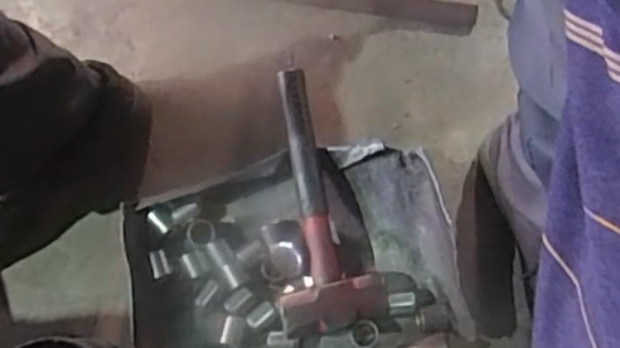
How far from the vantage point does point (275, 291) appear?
72.6 cm

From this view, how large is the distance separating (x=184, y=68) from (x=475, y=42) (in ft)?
1.073

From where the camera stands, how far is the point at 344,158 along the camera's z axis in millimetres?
716

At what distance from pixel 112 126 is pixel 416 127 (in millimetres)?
319

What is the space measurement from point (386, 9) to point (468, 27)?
96 millimetres

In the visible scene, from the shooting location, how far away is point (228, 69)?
0.808m

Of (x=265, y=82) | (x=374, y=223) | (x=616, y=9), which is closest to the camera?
(x=616, y=9)

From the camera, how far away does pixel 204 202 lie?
2.447 feet

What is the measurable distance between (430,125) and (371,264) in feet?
0.542

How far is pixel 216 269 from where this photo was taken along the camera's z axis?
0.733 m

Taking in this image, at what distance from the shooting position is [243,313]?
28.49 inches

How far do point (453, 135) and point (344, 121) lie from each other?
0.394 ft

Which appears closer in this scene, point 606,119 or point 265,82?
point 606,119

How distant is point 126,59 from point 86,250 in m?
0.206

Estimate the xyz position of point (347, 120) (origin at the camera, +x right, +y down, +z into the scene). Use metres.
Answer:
(0.042, -0.059, 0.787)

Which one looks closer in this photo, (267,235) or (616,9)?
(616,9)

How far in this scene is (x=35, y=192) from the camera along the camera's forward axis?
2.469 feet

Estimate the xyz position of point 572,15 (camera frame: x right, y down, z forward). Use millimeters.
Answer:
(70, -42, 181)

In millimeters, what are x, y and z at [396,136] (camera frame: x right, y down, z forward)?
(96, -41, 781)

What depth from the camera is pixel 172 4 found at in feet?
2.699

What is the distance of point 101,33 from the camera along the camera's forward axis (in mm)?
823

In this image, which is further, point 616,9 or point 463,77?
point 463,77

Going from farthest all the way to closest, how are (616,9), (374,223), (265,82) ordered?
(265,82) > (374,223) > (616,9)
